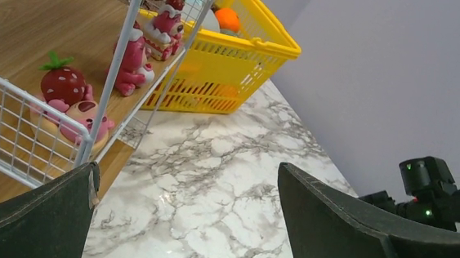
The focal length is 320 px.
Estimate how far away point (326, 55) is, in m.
1.005
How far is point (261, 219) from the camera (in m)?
0.649
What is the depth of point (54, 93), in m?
0.227
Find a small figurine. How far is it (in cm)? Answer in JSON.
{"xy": [164, 28], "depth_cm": 36.9}
